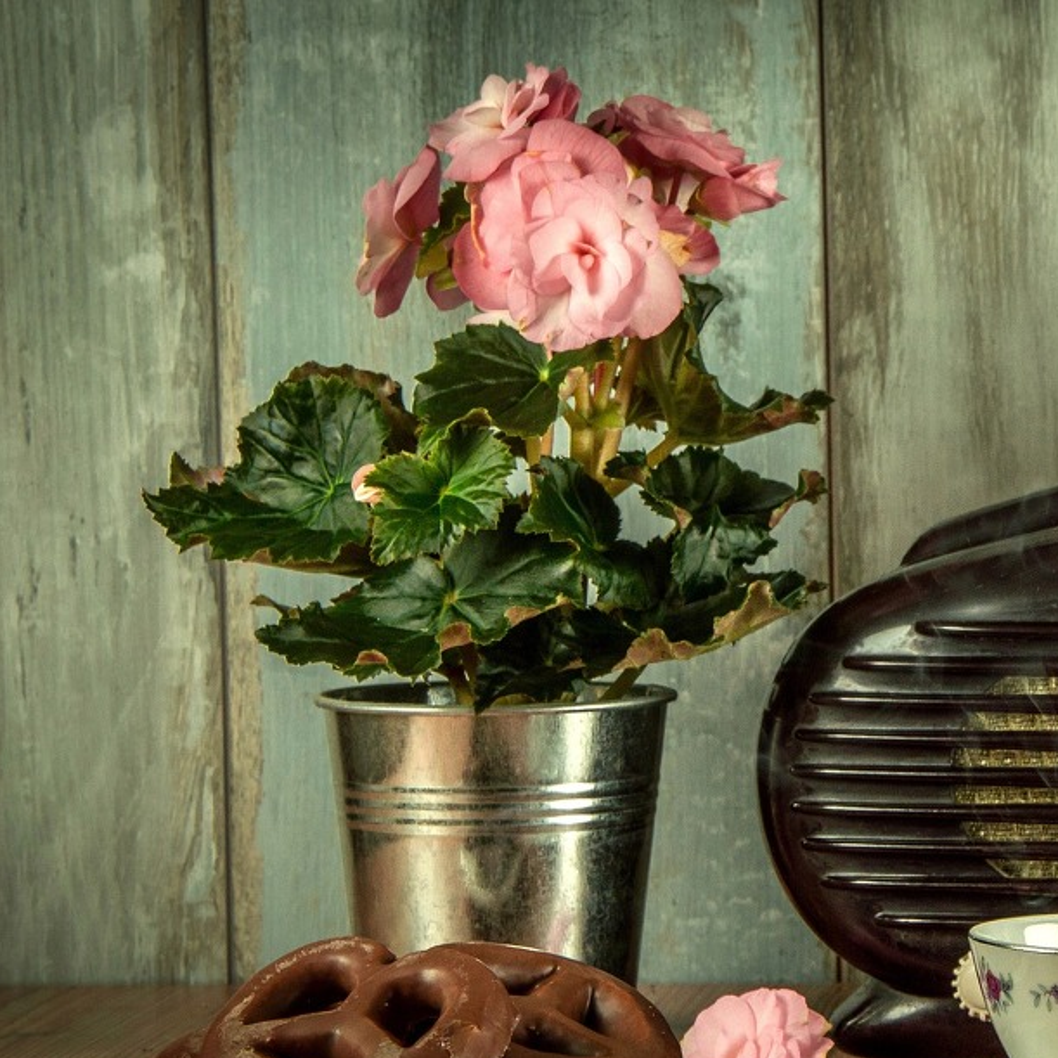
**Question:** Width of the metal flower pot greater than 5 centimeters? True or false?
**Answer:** true

